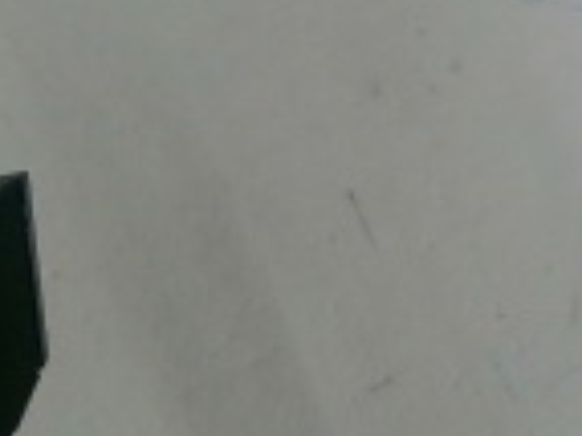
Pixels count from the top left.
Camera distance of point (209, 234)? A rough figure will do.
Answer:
21 cm
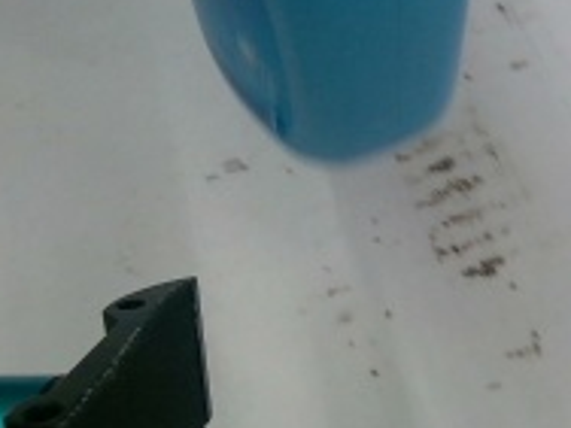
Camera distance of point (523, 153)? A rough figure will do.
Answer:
25 cm
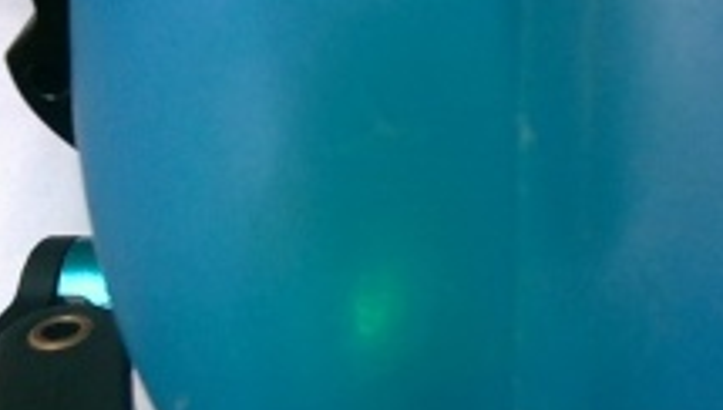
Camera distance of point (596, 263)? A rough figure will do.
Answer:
5 cm
